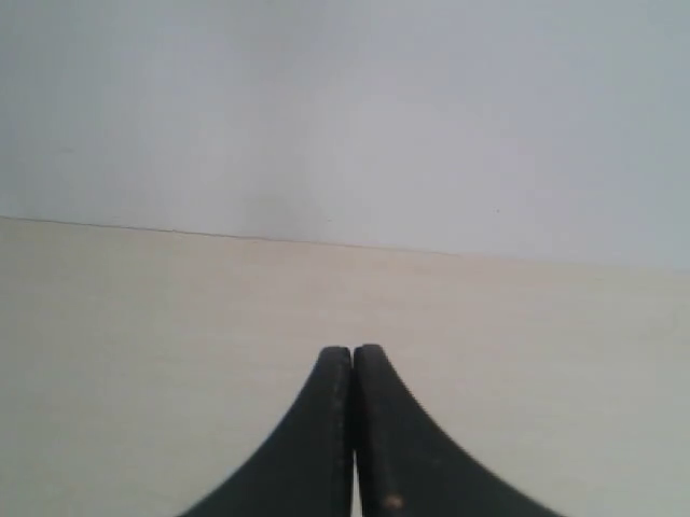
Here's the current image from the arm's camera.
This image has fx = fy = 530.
What's the depth to the point at column 623, row 419?
around 0.539 meters
From the camera, how far is the point at column 483, row 109?
around 0.568 meters
For the point at column 66, row 187 and the point at column 647, row 197, how much farther from the camera is the first?
around 0.099 meters
Is the separation between the point at column 123, row 299 and the camera under 2 meters? Answer yes or no.
yes
what is distance between the point at column 483, row 109 and the point at column 123, row 299
around 0.483 meters
What's the length of the vector from the point at column 441, row 204 to the point at column 623, row 419?
around 0.304 meters
